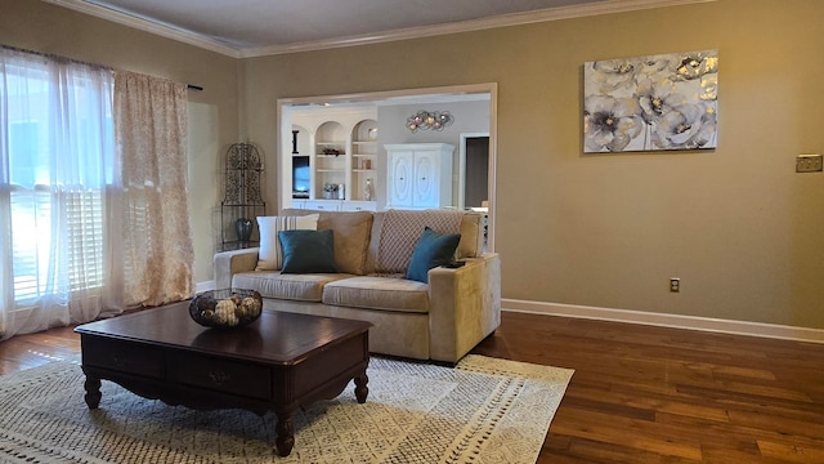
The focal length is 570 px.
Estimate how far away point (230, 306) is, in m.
2.625
